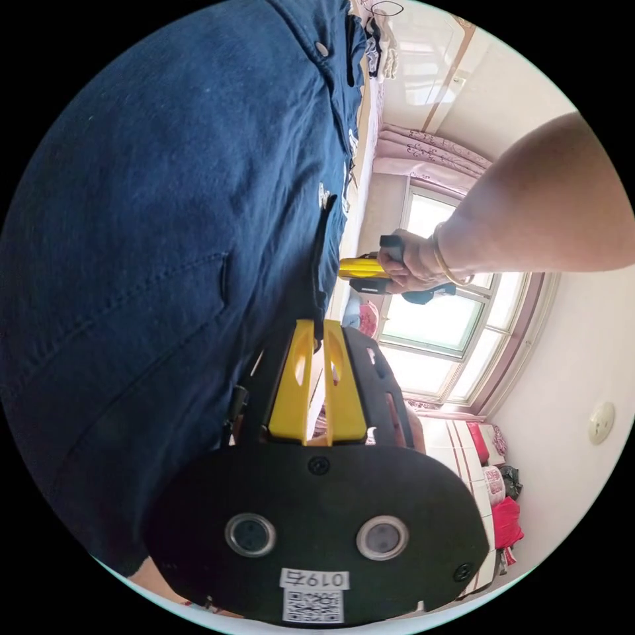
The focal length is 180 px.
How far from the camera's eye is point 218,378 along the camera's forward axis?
0.157 metres

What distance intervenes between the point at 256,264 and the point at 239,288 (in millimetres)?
33

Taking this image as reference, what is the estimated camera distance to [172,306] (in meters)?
0.091

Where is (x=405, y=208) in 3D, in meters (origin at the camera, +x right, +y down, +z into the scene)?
(1.455, -1.917, 2.590)

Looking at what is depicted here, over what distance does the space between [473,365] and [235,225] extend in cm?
536.9

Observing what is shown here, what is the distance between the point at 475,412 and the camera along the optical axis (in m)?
3.726

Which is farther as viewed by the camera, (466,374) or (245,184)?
(466,374)

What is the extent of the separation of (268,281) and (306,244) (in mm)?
135

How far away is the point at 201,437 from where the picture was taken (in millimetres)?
132

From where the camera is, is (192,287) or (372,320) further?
(372,320)

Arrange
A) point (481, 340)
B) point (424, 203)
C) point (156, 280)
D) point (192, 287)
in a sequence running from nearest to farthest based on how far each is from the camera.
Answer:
point (156, 280), point (192, 287), point (424, 203), point (481, 340)

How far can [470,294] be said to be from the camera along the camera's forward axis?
312.1 cm

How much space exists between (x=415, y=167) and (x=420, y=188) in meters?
0.559

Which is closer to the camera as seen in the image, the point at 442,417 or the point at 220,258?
the point at 220,258

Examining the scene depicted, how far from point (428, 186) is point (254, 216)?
373.5 centimetres

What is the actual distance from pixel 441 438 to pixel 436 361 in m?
1.885

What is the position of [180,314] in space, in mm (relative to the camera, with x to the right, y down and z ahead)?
(-90, -5, 99)

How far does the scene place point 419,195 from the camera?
2528 millimetres

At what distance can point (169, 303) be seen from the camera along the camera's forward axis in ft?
0.287

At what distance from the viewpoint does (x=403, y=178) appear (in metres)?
2.344

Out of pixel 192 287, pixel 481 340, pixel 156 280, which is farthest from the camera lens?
pixel 481 340

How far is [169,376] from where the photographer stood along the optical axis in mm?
96

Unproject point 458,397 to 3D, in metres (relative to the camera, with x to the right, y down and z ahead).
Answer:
(3.916, 2.130, 4.076)
